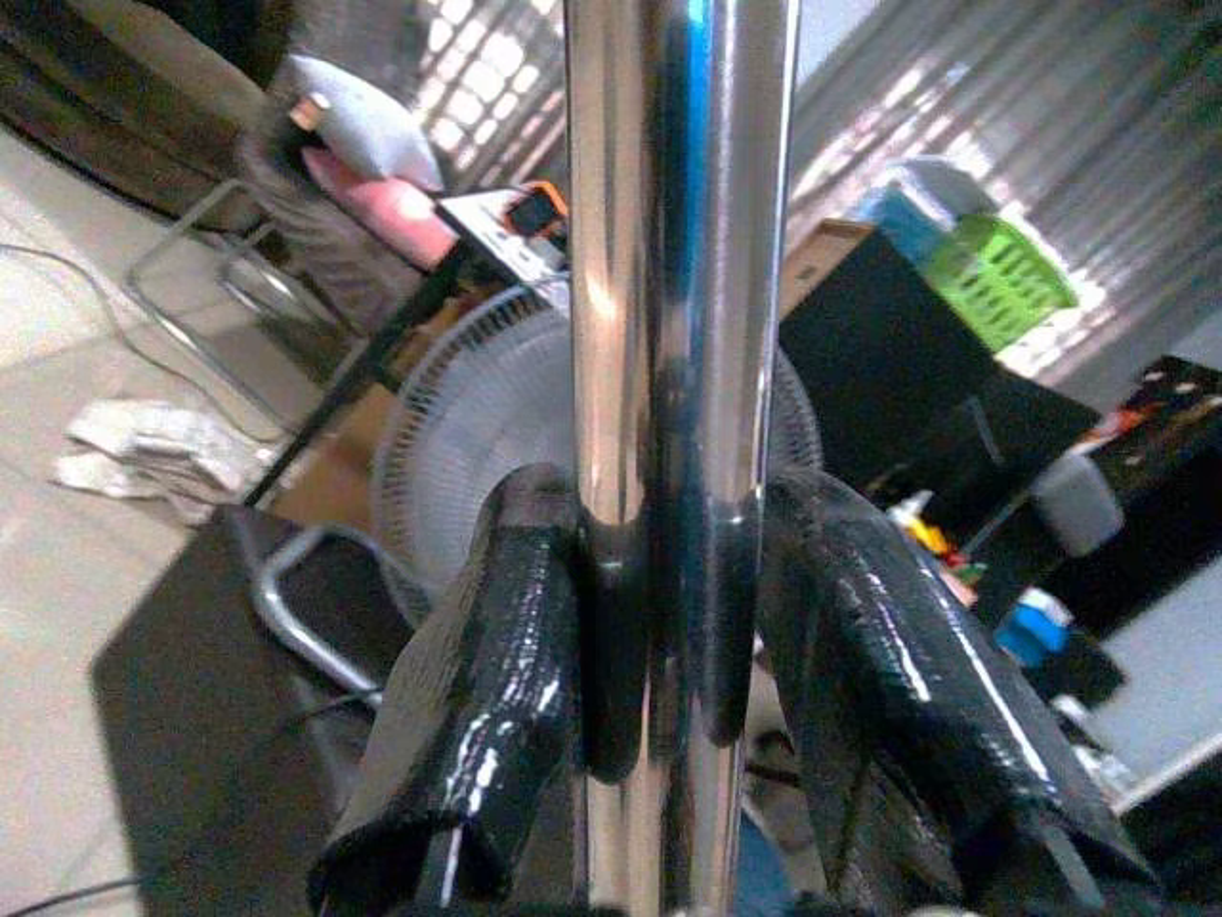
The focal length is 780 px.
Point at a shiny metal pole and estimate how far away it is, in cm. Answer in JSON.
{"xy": [711, 201], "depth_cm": 6.8}
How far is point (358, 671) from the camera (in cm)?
77.8
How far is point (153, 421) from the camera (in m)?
1.263
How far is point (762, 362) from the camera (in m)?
0.075
